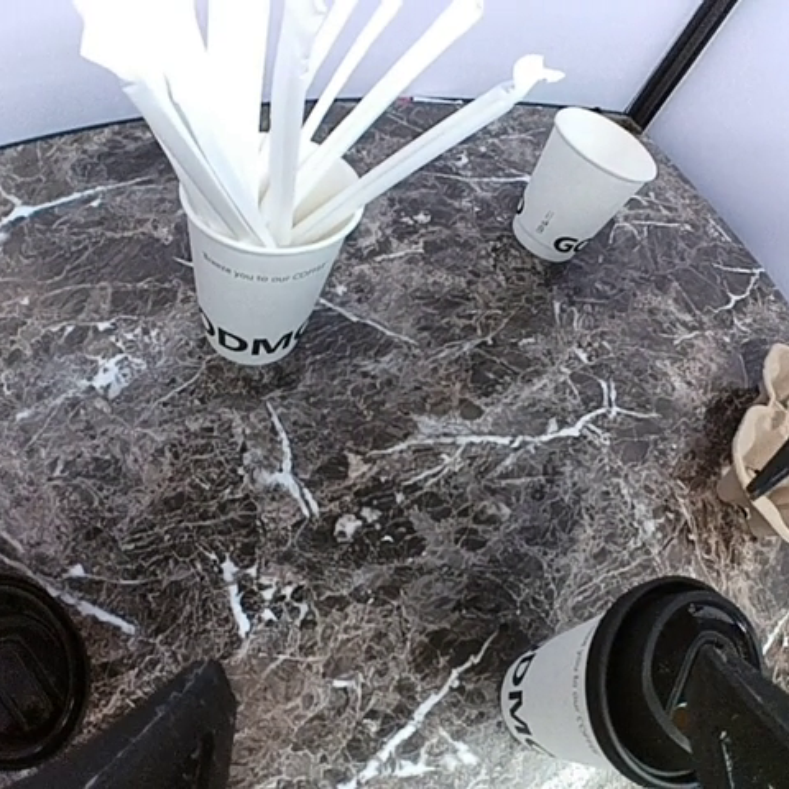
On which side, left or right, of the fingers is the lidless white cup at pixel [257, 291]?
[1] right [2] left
2
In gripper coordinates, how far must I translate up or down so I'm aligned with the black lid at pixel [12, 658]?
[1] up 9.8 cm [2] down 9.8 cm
2
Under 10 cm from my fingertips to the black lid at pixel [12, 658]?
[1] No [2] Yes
1
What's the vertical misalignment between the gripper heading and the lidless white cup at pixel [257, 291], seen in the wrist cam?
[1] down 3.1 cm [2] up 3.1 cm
2
